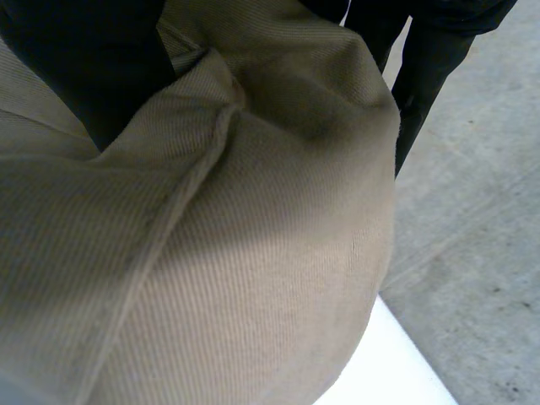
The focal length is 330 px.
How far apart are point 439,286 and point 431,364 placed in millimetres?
123

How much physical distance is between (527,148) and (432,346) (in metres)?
0.354

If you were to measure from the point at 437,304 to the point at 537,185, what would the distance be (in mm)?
241

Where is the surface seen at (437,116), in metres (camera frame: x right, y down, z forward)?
(0.318, -0.157, 0.617)

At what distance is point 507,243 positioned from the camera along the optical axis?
0.511 m

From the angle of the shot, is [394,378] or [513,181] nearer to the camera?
[394,378]

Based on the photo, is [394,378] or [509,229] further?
[509,229]

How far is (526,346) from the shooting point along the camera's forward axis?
18.43 inches

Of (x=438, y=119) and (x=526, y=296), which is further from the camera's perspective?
(x=438, y=119)

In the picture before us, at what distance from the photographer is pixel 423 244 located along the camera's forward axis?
572 millimetres

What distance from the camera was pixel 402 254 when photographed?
0.586 meters

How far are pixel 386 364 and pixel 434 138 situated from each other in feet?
1.419

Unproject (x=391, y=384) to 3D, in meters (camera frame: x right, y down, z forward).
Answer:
(0.120, 0.178, 0.317)

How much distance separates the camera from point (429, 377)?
46.0cm

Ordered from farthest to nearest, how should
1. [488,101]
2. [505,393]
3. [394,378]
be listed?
[488,101] → [505,393] → [394,378]

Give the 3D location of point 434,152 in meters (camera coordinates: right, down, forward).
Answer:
(0.306, -0.087, 0.603)

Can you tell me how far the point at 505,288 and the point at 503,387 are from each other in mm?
138

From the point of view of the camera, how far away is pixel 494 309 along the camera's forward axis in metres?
0.498

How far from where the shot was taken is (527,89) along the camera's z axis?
0.551 m

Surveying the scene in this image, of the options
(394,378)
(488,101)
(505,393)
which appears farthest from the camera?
(488,101)

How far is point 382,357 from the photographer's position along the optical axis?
35.1 centimetres

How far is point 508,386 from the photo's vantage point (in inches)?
18.40

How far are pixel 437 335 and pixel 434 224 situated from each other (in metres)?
0.180
